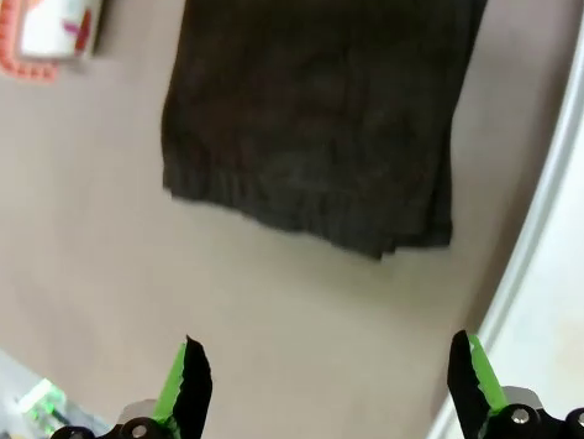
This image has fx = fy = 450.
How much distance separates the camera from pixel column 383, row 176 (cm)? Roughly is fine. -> Its depth is about 22 centimetres.
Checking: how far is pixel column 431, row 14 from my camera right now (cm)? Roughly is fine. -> Roughly 19 centimetres from the viewpoint.
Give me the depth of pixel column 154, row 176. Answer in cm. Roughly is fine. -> Roughly 29 centimetres from the viewpoint.
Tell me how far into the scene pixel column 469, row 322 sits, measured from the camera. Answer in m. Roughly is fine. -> 0.24 metres, roughly.
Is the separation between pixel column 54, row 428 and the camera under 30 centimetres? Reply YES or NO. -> NO
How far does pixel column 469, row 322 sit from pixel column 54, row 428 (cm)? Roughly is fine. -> About 66 centimetres apart.
